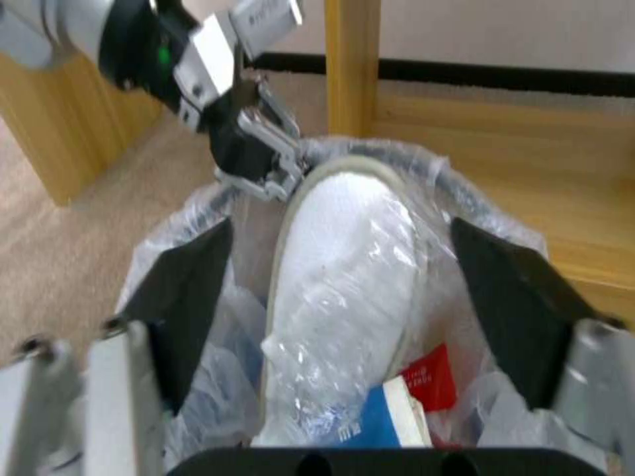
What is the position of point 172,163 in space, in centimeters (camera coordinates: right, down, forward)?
(-36.1, -14.2, 80.3)

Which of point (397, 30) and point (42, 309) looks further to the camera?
point (397, 30)

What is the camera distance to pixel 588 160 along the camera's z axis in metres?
0.58

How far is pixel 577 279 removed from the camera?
1.442ft

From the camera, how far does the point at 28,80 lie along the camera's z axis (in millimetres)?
656

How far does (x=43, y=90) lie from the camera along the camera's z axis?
68.1cm

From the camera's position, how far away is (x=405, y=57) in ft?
3.03

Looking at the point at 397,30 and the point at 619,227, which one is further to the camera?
the point at 397,30

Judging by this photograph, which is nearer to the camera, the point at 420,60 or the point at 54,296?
the point at 54,296

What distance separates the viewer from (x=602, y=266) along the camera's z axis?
0.45m

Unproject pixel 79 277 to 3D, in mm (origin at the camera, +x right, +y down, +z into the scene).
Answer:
(-450, 55, 606)

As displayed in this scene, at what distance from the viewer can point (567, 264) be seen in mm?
456

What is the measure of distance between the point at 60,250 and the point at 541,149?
965 millimetres

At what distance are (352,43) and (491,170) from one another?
1.153 ft

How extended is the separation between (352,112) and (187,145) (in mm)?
562

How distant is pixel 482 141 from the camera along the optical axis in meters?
0.64

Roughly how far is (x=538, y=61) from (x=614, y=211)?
0.46 meters

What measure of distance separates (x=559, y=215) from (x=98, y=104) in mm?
1012

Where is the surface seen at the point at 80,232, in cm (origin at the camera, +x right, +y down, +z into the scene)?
(-50.0, -1.1, 67.5)

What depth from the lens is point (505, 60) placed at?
0.85 metres

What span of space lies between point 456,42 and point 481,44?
64mm
